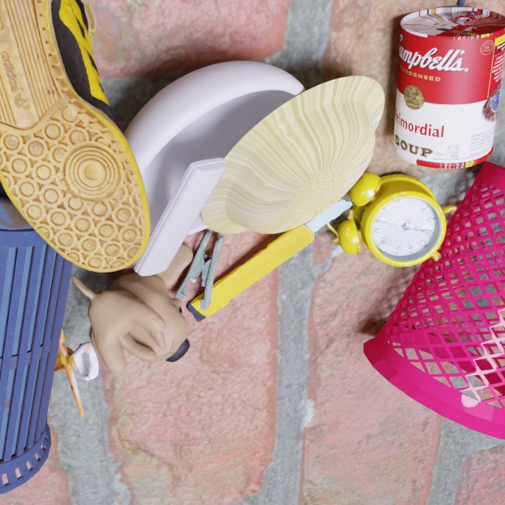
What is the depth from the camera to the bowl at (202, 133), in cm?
58.7
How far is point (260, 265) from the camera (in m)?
0.695
